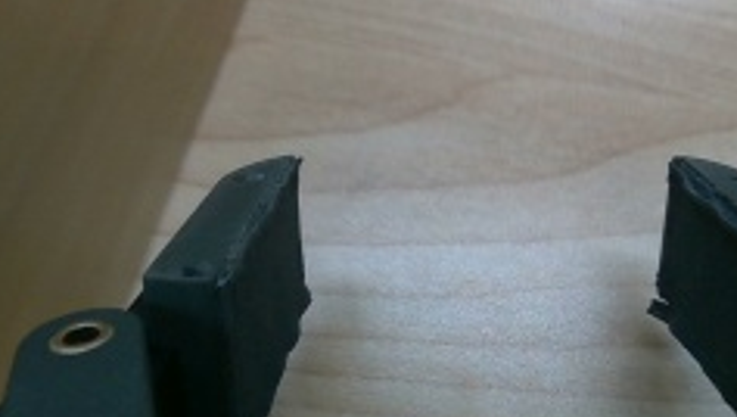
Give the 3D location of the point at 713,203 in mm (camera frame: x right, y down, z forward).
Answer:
(42, 0, 79)

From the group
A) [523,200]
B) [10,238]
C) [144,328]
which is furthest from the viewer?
[523,200]

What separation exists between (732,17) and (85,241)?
130mm

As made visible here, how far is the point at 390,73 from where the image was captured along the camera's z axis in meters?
0.138

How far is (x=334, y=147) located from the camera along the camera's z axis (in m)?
0.132

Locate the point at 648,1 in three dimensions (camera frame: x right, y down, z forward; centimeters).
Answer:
(6.0, -4.4, 13.7)

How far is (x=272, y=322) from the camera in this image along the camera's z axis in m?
0.082

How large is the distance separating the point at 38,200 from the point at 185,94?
0.133 ft

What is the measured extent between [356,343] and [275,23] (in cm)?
7.3

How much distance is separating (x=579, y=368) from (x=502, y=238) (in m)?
0.026

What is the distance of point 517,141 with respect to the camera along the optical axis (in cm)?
12.7

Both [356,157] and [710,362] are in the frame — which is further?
[356,157]

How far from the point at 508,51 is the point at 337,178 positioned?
0.146 ft

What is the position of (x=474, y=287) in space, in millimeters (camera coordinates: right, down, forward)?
(18, 14, 117)

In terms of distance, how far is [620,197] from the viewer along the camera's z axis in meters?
0.120

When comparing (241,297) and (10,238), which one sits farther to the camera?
(10,238)

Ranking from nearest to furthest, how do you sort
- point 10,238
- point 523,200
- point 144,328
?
point 144,328, point 10,238, point 523,200

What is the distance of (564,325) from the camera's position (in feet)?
0.368

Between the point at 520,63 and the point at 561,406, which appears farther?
the point at 520,63

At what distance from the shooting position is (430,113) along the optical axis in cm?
13.3

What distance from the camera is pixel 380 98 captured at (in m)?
0.136

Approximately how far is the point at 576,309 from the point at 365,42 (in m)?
0.070

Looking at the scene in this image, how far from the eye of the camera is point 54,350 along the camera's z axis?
0.216 ft
